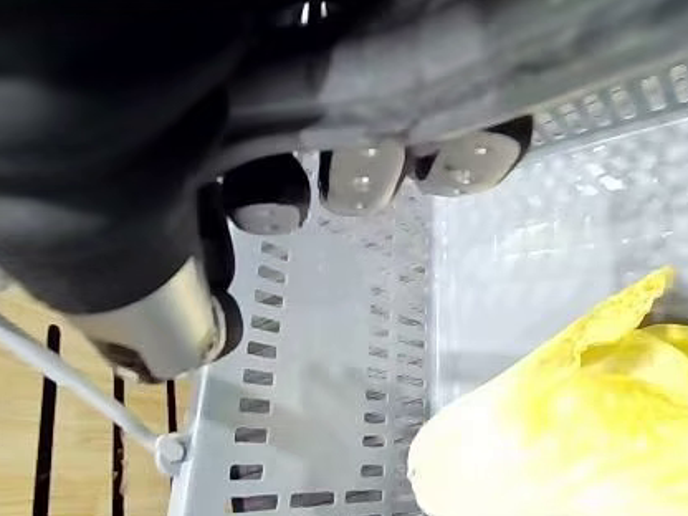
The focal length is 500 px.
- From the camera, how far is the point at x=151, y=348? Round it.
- 9 cm
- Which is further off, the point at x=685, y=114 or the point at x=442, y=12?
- the point at x=685, y=114
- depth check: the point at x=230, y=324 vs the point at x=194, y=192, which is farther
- the point at x=230, y=324
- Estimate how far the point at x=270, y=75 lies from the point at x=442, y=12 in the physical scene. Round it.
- 2 cm
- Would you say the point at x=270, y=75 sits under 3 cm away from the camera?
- no
